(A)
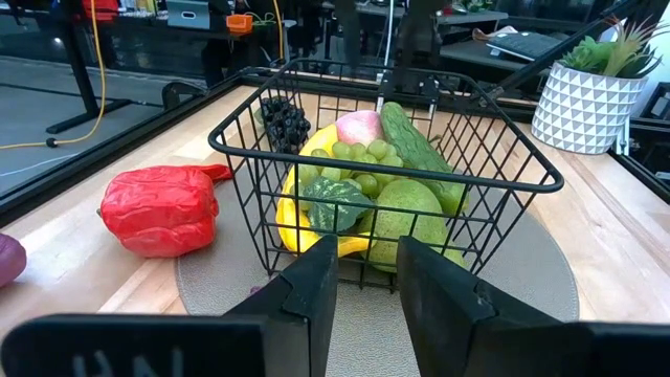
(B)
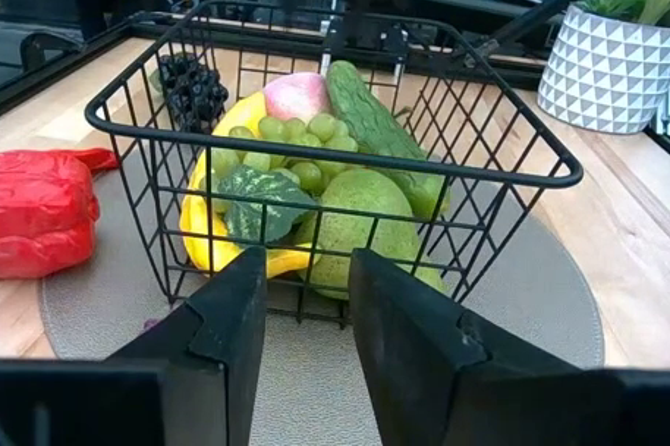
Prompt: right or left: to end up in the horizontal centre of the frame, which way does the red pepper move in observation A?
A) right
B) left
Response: A

